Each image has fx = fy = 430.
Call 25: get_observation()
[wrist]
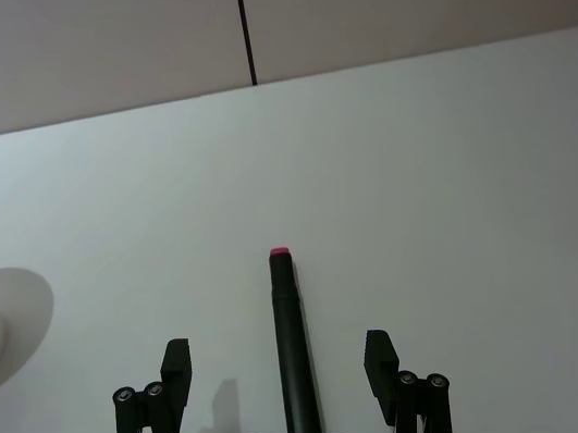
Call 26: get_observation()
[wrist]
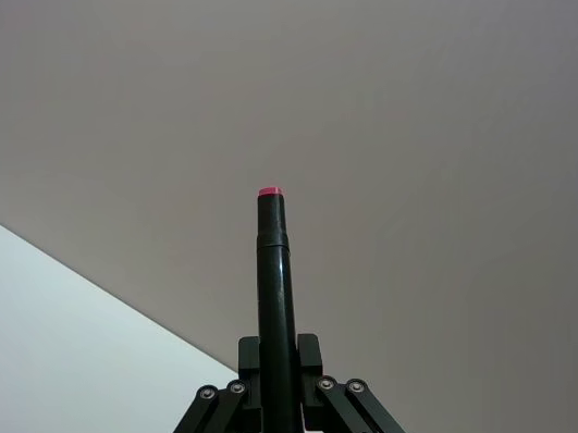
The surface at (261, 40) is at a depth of 39 centimeters.
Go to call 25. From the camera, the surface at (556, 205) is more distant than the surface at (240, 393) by 6 centimeters.
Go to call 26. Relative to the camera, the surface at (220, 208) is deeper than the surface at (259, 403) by 29 centimeters.
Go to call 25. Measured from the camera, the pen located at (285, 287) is 24 centimeters away.
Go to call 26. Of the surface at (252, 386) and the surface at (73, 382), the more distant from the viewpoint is the surface at (73, 382).
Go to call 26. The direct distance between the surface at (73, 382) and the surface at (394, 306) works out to 29 centimeters.
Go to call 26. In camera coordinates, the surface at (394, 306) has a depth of 38 centimeters.
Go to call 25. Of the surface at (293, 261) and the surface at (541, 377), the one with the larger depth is the surface at (293, 261).
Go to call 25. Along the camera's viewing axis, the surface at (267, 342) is 24 centimeters out.
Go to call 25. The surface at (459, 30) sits 40 centimeters from the camera.
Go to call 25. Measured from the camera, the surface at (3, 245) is 30 centimeters away.
